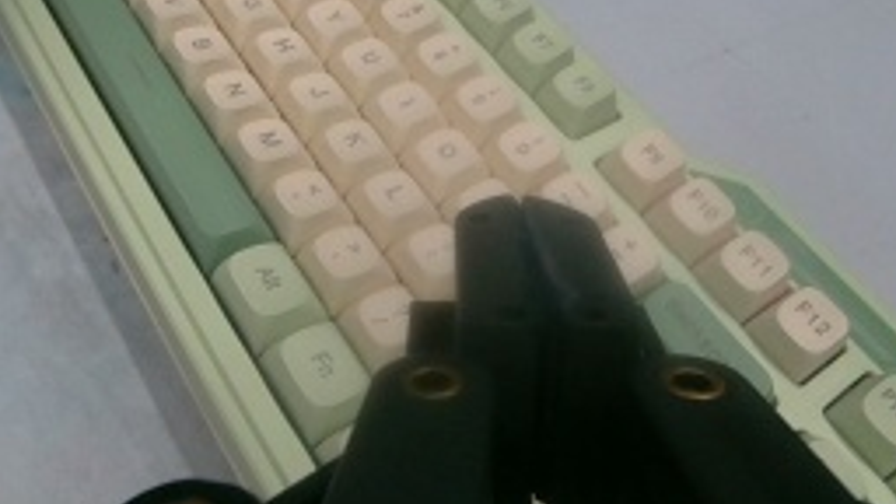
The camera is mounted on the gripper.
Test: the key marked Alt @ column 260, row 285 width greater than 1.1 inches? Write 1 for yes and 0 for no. 0
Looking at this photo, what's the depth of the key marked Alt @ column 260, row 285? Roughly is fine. 16 centimeters.
